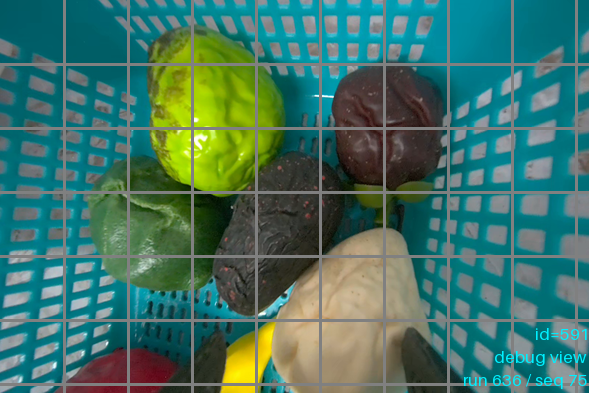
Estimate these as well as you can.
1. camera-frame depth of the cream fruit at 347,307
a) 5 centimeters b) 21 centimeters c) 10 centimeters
c) 10 centimeters
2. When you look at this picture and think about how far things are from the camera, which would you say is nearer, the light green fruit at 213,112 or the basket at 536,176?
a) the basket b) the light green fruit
a) the basket
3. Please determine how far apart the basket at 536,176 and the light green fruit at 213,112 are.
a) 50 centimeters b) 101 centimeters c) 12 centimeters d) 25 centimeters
c) 12 centimeters
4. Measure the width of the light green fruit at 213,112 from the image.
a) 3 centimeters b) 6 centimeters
b) 6 centimeters
